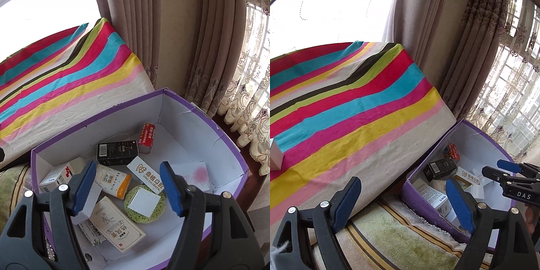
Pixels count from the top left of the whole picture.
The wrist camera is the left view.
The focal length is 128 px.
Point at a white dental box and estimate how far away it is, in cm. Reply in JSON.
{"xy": [147, 174], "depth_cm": 21.5}
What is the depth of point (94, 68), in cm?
34.7
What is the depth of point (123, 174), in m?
0.234
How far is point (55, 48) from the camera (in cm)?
48.3
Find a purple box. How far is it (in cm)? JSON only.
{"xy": [220, 134], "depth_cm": 18.5}
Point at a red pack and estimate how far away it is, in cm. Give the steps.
Location: (147, 138)
Edges: (143, 153), (149, 124)
Span in pixels = sqrt((149 - 143)**2 + (153 - 124)**2) = 30 px
Physical span ~ 6.7 cm
Distance from the camera = focal length * physical span / span in pixels = 128 * 6.7 / 30 = 28.6 cm
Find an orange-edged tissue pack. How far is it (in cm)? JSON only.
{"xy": [114, 182], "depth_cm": 22.5}
